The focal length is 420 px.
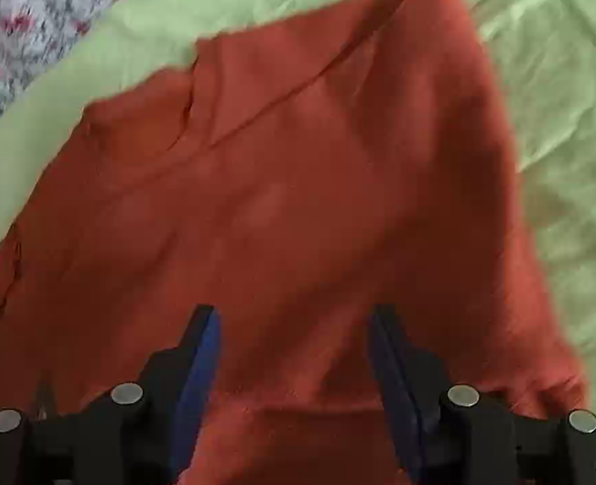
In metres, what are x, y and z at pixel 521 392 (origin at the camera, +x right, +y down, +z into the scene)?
(0.073, 0.051, 0.118)

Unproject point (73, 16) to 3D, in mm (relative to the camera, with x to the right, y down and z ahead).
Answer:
(-261, -256, 381)

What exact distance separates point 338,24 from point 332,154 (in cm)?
8.4

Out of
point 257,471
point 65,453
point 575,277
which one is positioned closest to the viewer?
point 65,453

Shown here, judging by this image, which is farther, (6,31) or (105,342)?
(6,31)

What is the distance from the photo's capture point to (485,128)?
156 millimetres

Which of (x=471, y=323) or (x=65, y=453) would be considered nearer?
(x=65, y=453)

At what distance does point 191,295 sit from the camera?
24.7 centimetres

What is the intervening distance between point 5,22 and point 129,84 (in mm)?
230

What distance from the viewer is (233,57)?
0.835 feet

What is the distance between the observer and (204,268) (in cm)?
24.9

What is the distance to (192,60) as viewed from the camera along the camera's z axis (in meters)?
0.295

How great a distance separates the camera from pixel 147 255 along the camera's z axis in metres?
0.279

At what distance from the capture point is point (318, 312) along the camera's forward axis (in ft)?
0.619

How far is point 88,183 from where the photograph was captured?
32.5 centimetres

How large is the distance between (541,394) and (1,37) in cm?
60.4

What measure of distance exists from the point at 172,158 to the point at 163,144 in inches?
0.68

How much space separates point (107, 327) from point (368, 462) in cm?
20.9

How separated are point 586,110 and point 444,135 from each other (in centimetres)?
6.7

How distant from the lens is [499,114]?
6.10 inches

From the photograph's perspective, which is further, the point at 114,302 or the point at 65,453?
the point at 114,302

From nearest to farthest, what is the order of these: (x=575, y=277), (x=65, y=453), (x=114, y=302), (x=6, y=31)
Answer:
(x=65, y=453) < (x=575, y=277) < (x=114, y=302) < (x=6, y=31)

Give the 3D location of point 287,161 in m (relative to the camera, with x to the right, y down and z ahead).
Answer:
(-0.006, -0.046, 0.237)
